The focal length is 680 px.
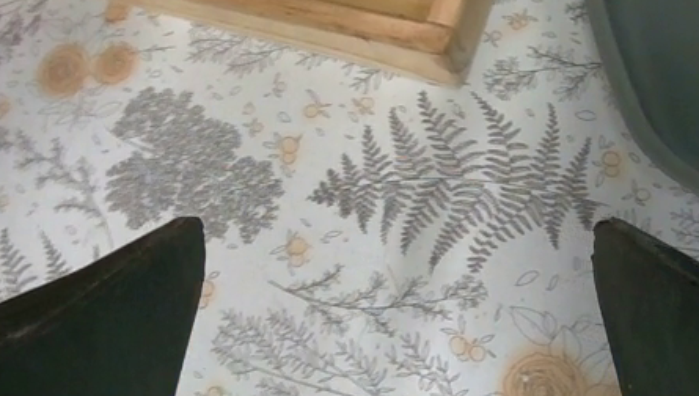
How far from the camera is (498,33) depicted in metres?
0.377

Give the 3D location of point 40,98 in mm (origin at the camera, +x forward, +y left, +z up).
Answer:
(471, 208, 68)

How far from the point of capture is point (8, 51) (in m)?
0.487

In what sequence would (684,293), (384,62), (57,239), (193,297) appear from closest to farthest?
1. (684,293)
2. (193,297)
3. (384,62)
4. (57,239)

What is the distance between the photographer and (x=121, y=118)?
44.7cm

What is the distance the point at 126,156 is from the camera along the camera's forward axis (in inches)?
17.37

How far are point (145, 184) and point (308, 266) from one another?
12.2cm

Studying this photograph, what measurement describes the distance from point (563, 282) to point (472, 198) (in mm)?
64

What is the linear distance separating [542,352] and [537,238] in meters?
0.058

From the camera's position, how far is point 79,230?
0.442 m

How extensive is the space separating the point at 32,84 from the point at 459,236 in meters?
0.312

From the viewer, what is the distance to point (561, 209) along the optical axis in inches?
13.82

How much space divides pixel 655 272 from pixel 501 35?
0.947 feet

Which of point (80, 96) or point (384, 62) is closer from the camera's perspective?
point (384, 62)

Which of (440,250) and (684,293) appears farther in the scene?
(440,250)

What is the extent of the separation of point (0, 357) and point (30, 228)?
40.9cm

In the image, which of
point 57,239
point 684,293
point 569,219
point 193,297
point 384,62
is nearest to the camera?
point 684,293

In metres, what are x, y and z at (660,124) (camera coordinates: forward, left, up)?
(0.336, -0.160, 0.037)

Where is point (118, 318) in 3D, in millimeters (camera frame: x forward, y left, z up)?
(109, 35, -18)

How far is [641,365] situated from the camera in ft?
0.384

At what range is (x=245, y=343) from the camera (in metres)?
0.393

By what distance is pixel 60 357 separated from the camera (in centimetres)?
9.2

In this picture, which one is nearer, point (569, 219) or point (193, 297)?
point (193, 297)
